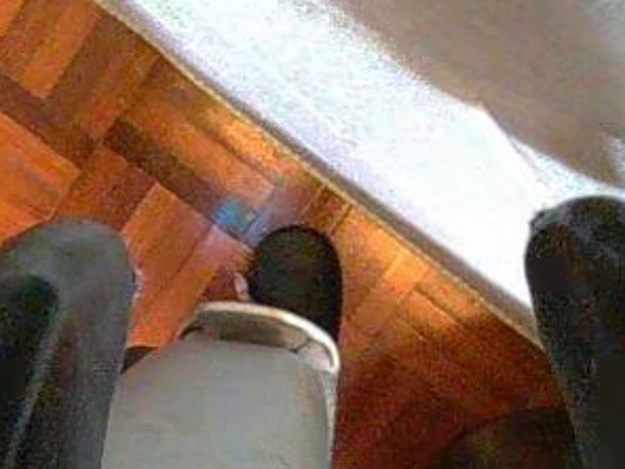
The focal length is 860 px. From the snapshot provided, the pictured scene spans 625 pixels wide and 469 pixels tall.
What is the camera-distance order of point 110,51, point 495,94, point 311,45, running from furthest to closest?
1. point 110,51
2. point 311,45
3. point 495,94

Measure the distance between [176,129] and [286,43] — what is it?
1.621ft

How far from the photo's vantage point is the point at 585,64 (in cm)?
9.4

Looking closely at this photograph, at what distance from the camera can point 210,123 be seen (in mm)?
649

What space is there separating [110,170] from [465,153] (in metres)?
0.535

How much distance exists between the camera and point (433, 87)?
0.133 metres

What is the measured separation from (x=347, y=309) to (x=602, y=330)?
0.574 metres

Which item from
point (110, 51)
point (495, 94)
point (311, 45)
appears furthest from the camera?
point (110, 51)

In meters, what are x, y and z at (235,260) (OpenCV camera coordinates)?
(-0.058, 0.021, 0.653)

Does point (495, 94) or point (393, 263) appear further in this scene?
point (393, 263)

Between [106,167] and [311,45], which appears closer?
[311,45]

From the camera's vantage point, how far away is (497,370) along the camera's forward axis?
653mm

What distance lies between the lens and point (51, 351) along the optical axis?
69mm

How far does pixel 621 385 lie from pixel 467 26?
0.164ft

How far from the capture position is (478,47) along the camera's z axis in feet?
0.359

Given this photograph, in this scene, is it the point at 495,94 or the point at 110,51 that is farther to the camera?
the point at 110,51

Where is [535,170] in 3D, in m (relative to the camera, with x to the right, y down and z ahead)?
(0.034, -0.010, 0.132)

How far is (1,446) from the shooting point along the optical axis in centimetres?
6.0

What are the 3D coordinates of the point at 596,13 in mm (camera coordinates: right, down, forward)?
(28, -21, 85)

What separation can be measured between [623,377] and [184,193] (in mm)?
591

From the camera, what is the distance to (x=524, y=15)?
95mm

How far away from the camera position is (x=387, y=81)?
147 mm
